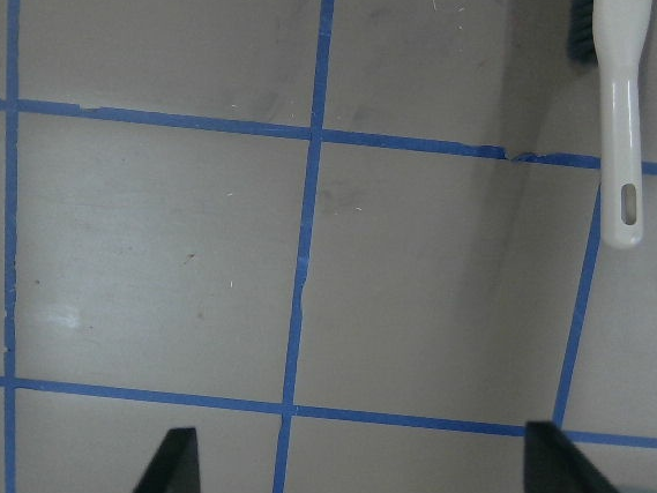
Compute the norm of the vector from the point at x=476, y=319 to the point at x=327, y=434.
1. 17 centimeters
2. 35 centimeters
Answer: 1.
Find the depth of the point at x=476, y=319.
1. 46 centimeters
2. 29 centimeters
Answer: 1.
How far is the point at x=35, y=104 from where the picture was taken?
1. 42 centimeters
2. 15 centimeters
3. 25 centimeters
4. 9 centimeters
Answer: 1.
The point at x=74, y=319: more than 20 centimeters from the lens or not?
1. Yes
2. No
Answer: 1.
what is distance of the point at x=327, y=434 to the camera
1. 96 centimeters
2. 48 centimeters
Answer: 2.
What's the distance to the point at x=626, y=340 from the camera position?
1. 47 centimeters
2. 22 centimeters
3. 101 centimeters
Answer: 1.
